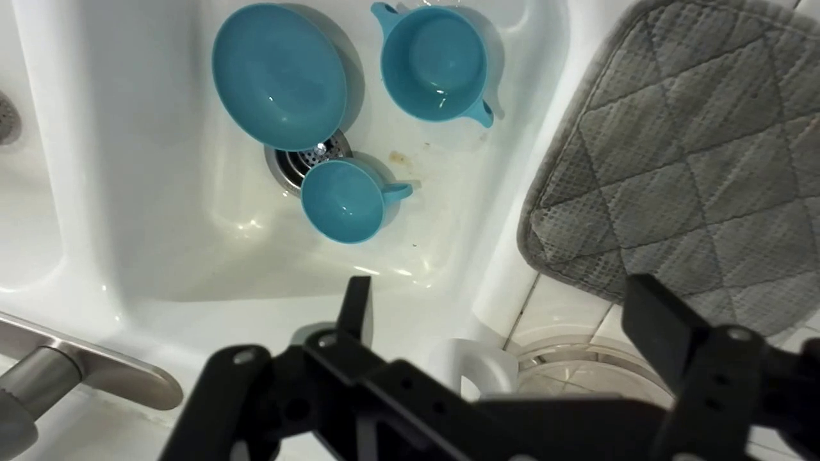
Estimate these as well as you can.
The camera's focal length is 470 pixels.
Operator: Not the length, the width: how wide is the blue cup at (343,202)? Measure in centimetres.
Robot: approximately 10.3 centimetres
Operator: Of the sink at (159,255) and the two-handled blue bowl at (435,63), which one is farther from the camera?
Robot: the sink
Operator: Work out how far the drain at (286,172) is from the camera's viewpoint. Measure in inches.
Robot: approximately 22.3 inches
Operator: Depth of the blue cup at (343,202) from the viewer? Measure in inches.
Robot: approximately 21.6 inches
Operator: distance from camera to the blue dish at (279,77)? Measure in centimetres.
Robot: approximately 49.6 centimetres
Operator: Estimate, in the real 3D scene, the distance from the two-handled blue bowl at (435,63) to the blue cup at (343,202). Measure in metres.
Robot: approximately 0.190 metres
